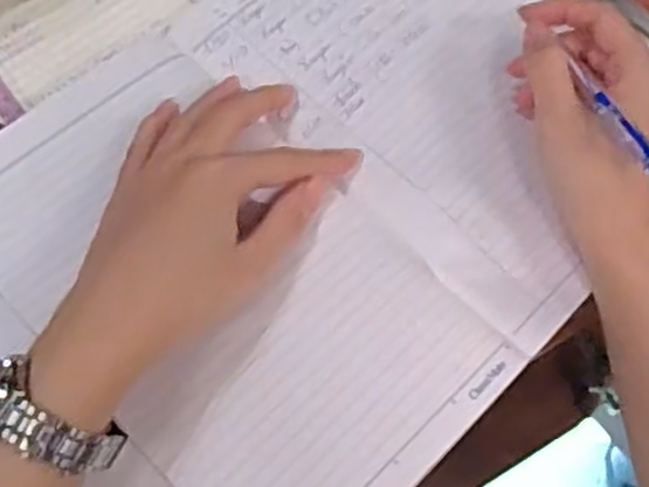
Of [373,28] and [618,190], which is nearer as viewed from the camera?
[618,190]

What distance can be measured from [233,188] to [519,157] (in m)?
0.146

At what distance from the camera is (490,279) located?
1.163 feet

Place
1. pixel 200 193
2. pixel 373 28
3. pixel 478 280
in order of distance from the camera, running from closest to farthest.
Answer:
pixel 200 193 → pixel 478 280 → pixel 373 28

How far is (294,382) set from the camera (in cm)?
33.5

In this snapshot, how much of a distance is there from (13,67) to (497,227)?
262 mm

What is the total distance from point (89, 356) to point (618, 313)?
8.74 inches

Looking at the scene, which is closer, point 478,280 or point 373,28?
point 478,280

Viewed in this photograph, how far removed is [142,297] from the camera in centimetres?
30.3

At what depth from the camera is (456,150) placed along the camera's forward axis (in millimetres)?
379

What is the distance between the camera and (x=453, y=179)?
1.223 feet

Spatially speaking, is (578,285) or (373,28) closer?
(578,285)

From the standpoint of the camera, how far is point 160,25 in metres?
0.418

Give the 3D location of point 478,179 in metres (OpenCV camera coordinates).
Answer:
(0.075, -0.031, 0.374)

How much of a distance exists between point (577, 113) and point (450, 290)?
9.6 cm

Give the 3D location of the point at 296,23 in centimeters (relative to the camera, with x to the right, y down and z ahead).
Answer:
(-1.4, -11.4, 40.9)

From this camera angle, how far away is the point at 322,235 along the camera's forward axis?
0.357m

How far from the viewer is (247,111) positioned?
365 mm

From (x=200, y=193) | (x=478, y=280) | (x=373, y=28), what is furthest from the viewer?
(x=373, y=28)

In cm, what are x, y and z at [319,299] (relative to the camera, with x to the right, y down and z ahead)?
(-0.2, 2.5, 34.7)

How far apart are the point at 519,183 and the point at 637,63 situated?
0.077 meters

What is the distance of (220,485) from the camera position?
1.054ft
